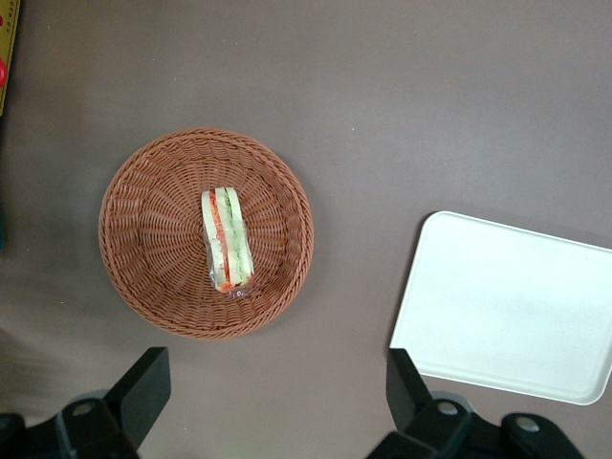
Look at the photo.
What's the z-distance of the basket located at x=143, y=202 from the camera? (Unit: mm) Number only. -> 539
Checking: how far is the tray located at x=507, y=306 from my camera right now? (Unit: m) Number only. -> 0.595
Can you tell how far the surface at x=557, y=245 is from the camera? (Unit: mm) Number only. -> 585
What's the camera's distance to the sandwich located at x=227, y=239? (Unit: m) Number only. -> 0.469
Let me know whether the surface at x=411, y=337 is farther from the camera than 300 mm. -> Yep
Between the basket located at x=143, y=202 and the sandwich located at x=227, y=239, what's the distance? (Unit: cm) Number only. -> 16.3
